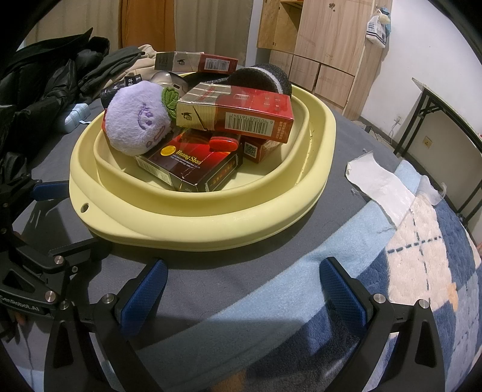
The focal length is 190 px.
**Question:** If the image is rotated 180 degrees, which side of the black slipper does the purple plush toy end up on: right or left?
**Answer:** right

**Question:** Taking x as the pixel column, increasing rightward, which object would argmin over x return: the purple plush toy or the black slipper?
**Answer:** the purple plush toy

